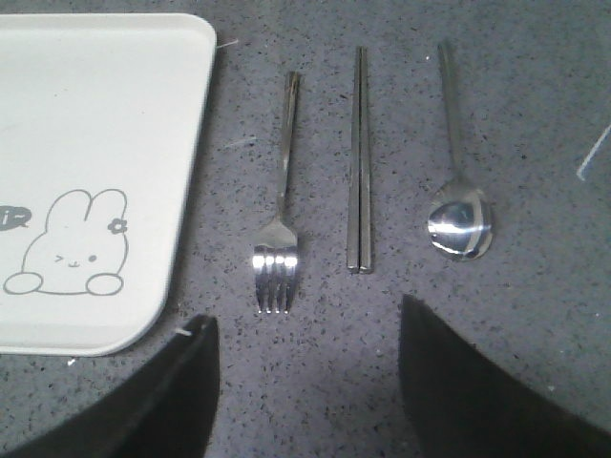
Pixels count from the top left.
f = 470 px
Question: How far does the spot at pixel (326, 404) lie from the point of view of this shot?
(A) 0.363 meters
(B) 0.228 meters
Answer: B

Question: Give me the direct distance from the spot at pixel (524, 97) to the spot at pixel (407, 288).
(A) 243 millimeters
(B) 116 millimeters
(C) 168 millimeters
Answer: C

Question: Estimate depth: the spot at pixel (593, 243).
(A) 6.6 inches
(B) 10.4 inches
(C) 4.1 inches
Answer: B

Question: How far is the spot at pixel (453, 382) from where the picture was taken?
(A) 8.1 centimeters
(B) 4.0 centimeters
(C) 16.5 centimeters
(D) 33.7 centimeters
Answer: A

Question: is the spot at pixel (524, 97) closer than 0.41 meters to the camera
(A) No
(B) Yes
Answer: B

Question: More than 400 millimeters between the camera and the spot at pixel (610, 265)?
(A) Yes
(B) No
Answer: B

